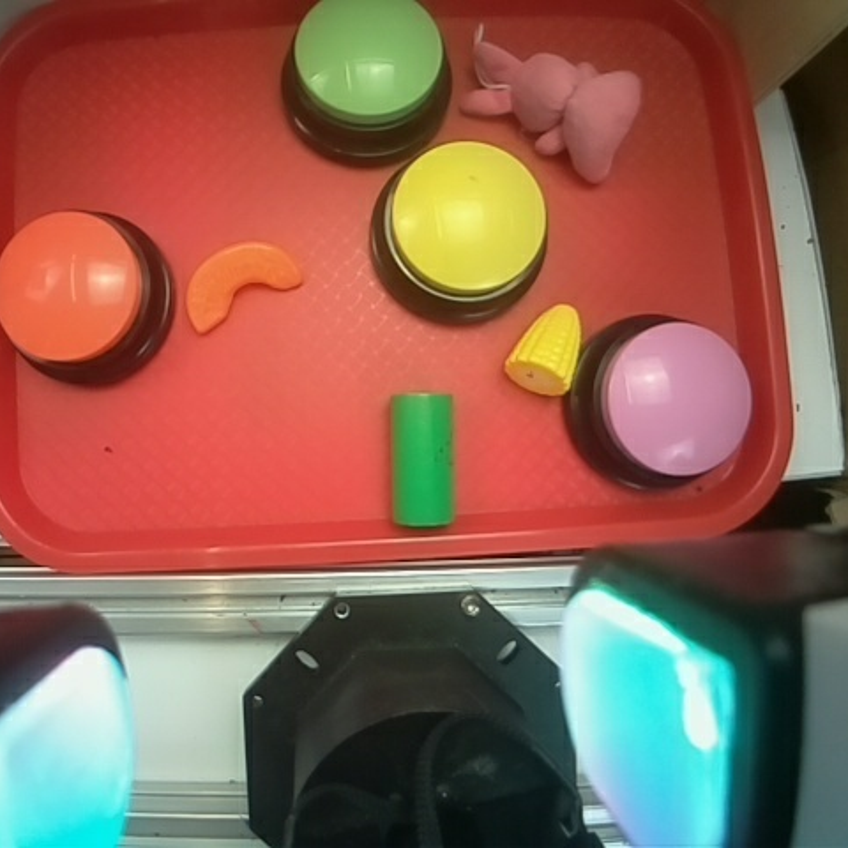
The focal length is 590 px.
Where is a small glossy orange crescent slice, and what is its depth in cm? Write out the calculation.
Pixel: (241, 281)
Endpoints: (186, 305), (287, 254)
Span in pixels = √((287 − 186)² + (305 − 254)²) = 113 px
True span ≈ 5.7 cm
Depth = focal length × true span ÷ span in pixels = 590 × 5.7 ÷ 113 = 29.8 cm
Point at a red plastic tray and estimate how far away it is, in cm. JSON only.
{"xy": [29, 513], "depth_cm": 28.5}
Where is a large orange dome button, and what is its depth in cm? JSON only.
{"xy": [76, 294], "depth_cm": 26.7}
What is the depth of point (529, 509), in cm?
29.7
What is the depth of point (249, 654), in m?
0.286
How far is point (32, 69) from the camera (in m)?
0.302
